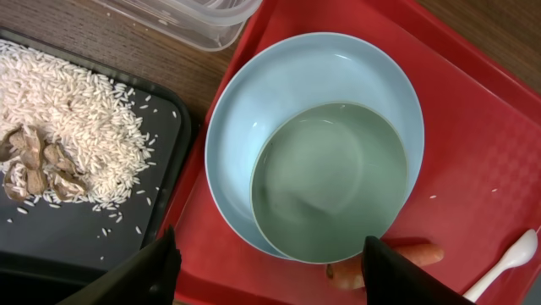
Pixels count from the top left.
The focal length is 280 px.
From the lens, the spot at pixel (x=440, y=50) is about 24.2 cm away.
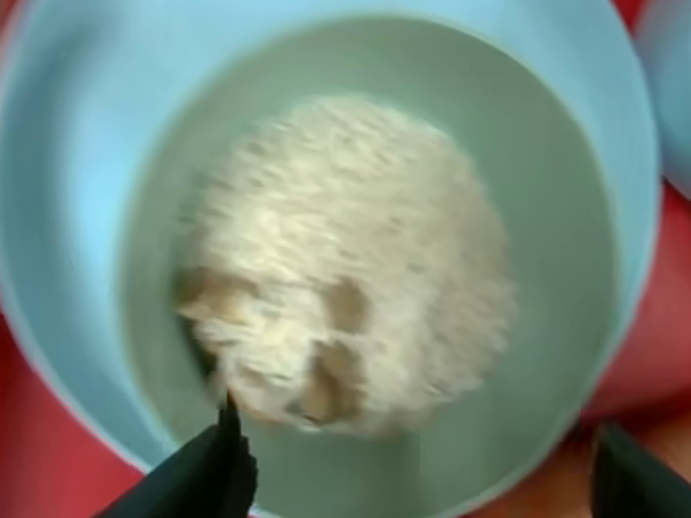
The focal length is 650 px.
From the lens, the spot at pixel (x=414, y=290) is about 18.0 cm away.
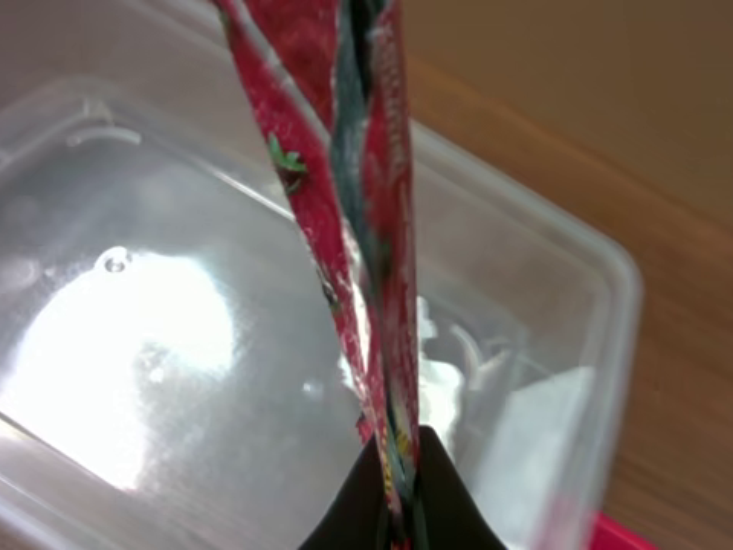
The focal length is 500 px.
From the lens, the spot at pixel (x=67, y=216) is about 28.0 cm away.
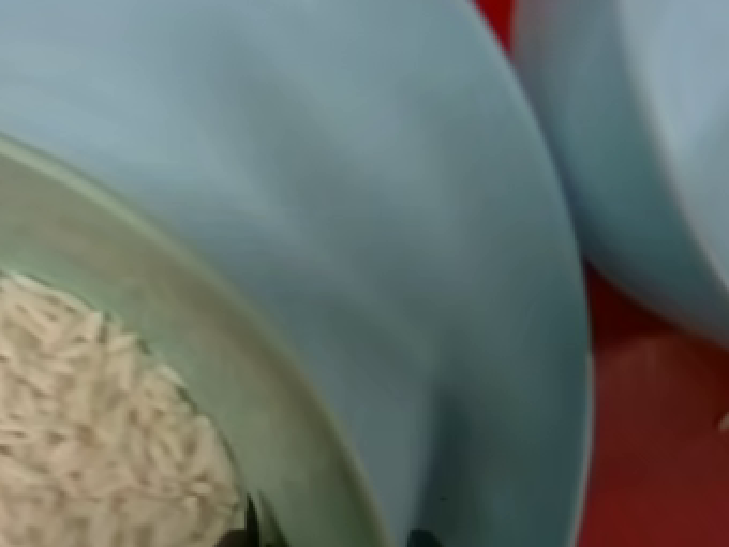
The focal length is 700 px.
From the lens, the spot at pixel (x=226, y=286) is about 10.3 cm away.
